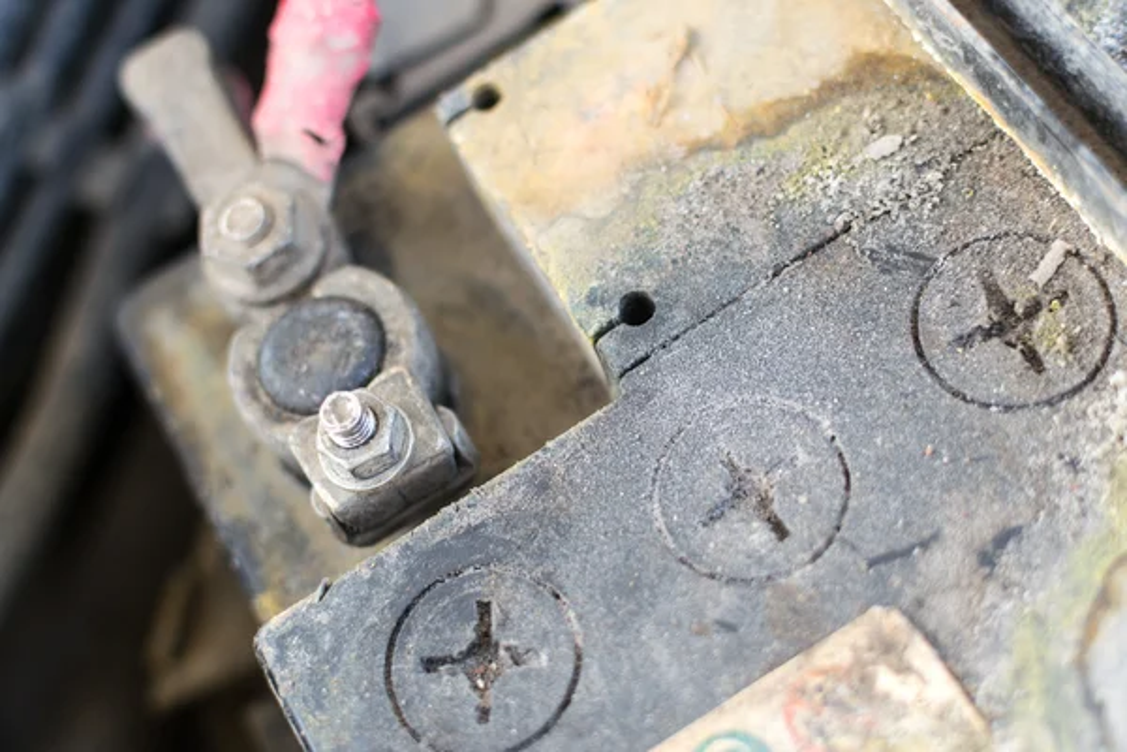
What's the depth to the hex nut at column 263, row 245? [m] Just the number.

0.256

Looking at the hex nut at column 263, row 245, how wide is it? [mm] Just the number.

16

